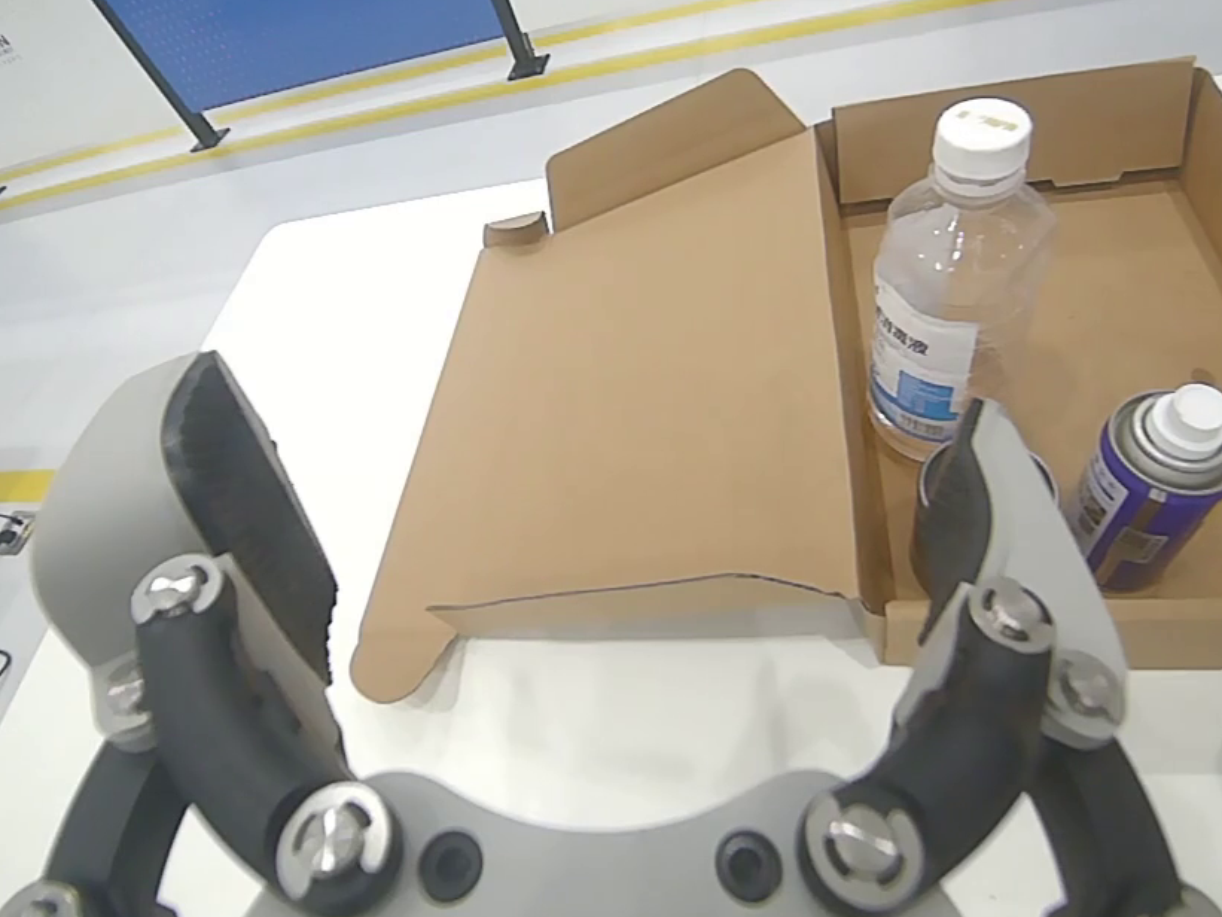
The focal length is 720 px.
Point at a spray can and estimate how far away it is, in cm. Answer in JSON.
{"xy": [1172, 454], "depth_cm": 23.2}
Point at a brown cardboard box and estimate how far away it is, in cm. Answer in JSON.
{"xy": [649, 438], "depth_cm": 37.0}
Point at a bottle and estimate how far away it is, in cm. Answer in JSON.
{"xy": [966, 241], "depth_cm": 25.3}
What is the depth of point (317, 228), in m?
0.66
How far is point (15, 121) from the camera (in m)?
3.03
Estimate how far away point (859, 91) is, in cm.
188.9
